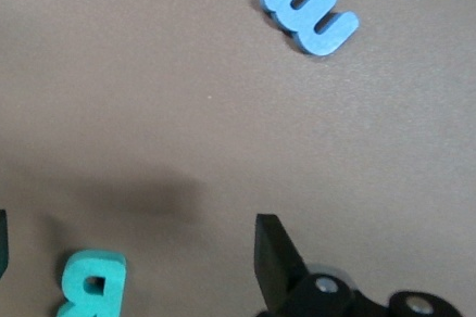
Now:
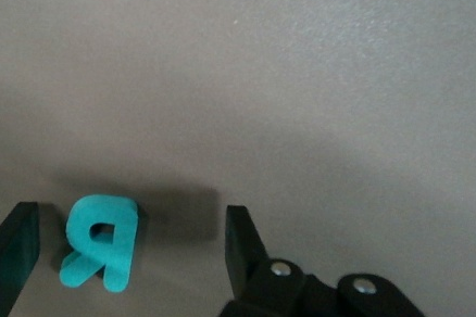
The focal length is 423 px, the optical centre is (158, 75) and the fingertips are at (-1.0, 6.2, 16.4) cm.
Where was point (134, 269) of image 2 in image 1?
out of view
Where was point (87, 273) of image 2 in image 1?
out of view
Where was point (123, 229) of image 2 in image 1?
[112, 281]
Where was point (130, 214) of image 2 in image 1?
[119, 268]
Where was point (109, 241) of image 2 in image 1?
[100, 293]
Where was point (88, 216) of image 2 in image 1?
[82, 269]
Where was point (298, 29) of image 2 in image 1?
[266, 101]
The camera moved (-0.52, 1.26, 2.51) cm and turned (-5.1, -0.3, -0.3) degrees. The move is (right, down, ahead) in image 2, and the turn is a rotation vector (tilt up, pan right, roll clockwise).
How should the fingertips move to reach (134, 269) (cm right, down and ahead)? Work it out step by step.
Same point in image 1: out of view, so can't triangulate
Depth by eye ≈ 16.1 cm
Right of the camera = (x - centre x) * depth / focal length = (134 - 158) * 16.1 / 423 = -0.9 cm
Down from the camera = (y - centre y) * depth / focal length = (269 - 75) * 16.1 / 423 = 7.4 cm
Offset = (right, down, depth) - fingertips = (-0.9, 7.4, 16.1) - (-1.0, 6.2, 16.4) = (0.1, 1.2, -0.3) cm
Between the fingers? maybe
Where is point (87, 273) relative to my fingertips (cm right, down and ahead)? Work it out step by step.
Same point in image 1: out of view, so can't triangulate
Depth by eye ≈ 15.2 cm
Right of the camera = (x - centre x) * depth / focal length = (87 - 158) * 15.2 / 423 = -2.6 cm
Down from the camera = (y - centre y) * depth / focal length = (273 - 75) * 15.2 / 423 = 7.1 cm
Offset = (right, down, depth) - fingertips = (-2.6, 7.1, 15.2) - (-1.0, 6.2, 16.4) = (-1.6, 0.9, -1.2) cm
Between the fingers? yes
